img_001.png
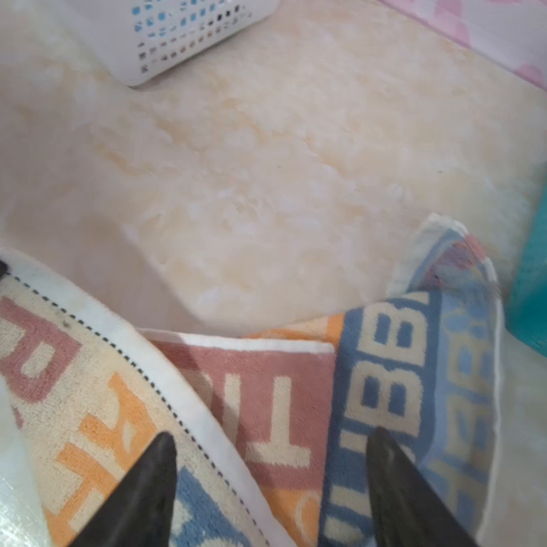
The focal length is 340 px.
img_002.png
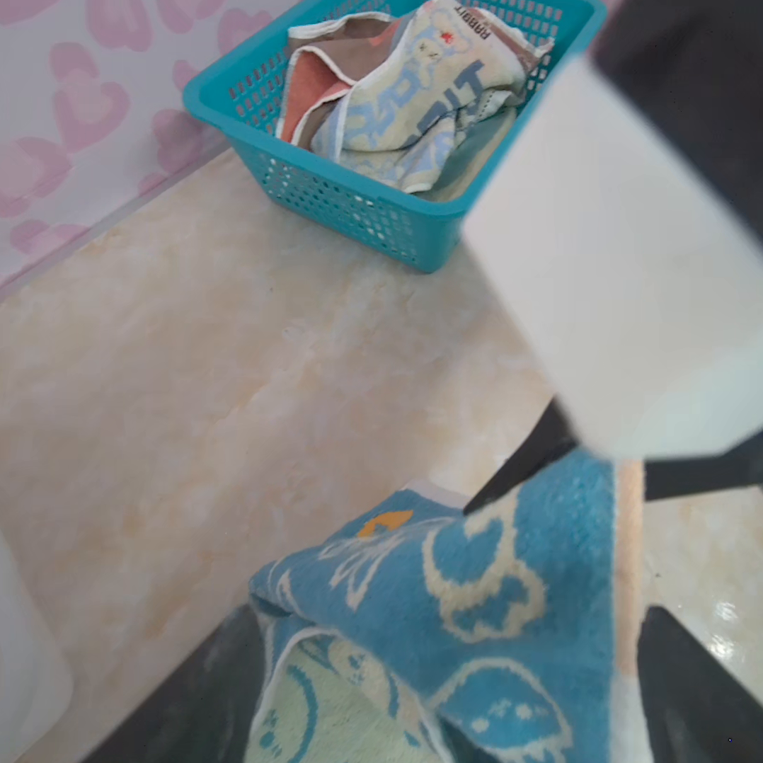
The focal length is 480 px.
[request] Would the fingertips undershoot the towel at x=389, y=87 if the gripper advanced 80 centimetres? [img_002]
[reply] No.
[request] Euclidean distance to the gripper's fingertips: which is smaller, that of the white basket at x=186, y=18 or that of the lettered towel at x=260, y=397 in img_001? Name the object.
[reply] The lettered towel.
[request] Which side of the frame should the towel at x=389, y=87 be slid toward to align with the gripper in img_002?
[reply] Right.
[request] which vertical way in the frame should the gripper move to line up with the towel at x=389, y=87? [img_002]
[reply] Up.
